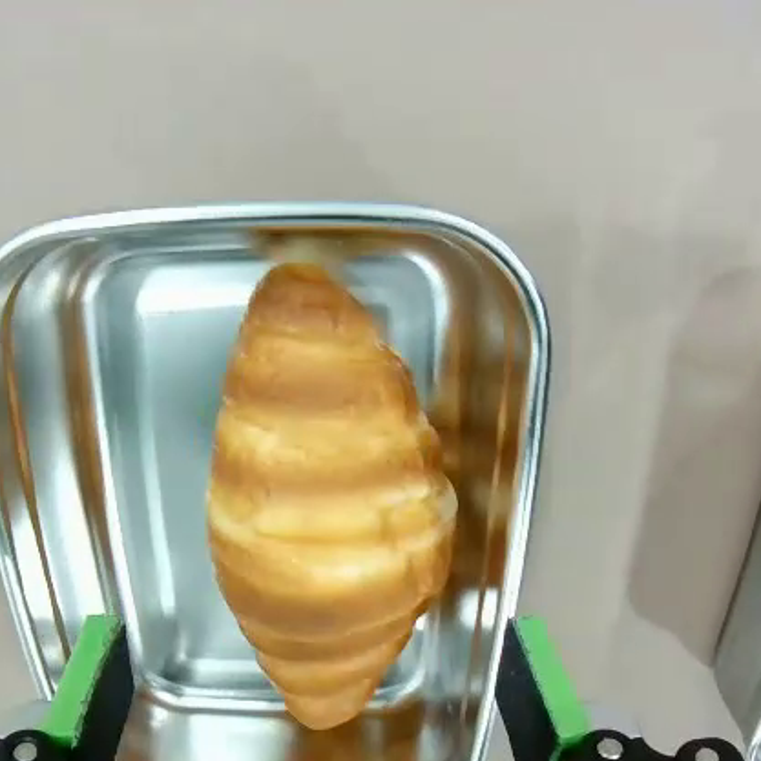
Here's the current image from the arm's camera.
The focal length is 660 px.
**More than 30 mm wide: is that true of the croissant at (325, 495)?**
yes

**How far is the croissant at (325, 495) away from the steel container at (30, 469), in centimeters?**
approximately 7.6 cm

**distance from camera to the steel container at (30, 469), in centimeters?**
approximately 15.9 cm

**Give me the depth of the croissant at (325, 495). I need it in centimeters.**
approximately 15.5 cm

